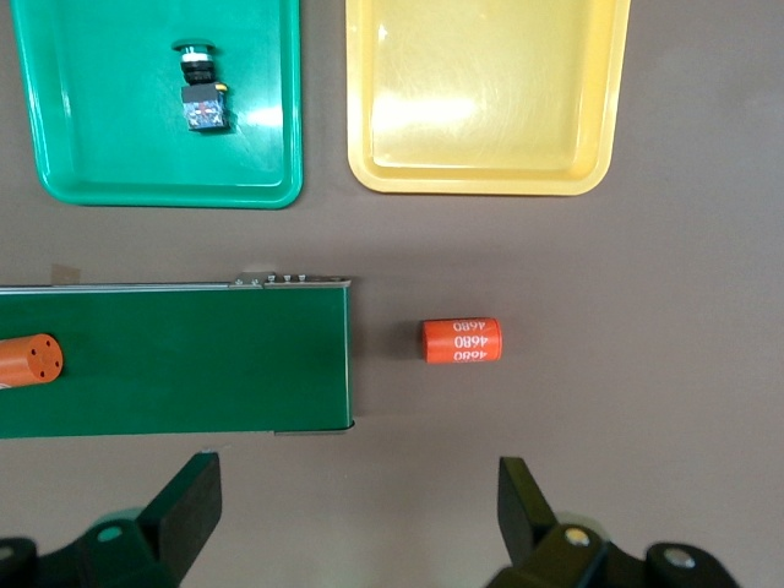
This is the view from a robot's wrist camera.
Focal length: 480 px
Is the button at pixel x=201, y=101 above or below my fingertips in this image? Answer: above
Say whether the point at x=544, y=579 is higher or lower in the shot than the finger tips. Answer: lower
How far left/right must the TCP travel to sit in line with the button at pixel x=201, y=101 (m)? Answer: 0.167 left
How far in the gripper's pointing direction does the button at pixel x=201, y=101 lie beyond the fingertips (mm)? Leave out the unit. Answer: 303
